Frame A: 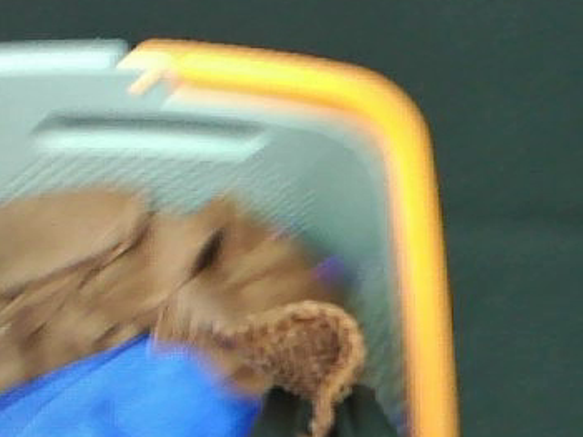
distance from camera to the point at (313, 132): 0.41 m
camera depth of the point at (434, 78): 0.63 m
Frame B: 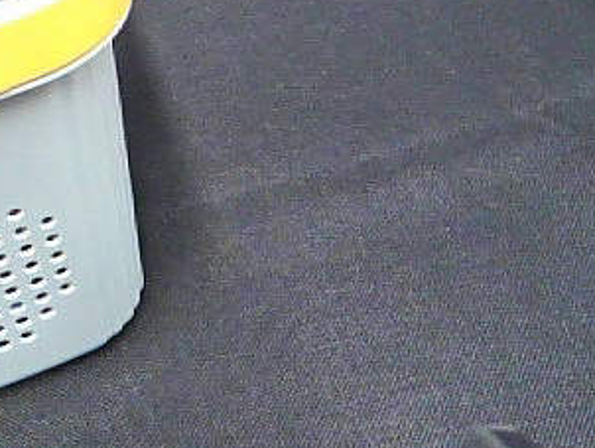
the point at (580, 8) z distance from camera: 0.59 m
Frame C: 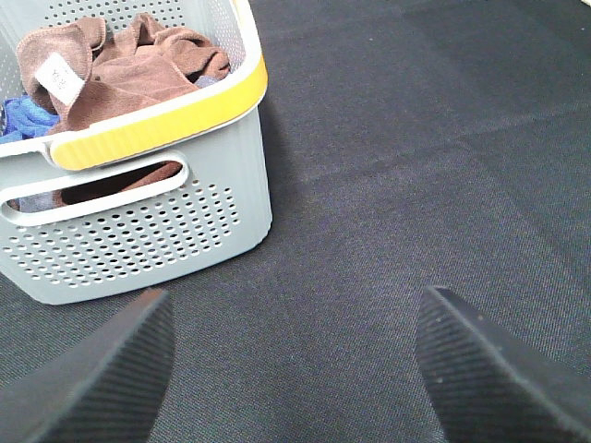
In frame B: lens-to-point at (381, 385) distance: 0.42 m
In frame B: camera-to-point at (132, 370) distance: 0.42 m
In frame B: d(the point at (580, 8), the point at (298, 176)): 0.21 m
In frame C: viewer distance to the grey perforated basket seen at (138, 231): 0.35 m
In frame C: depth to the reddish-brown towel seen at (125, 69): 0.51 m
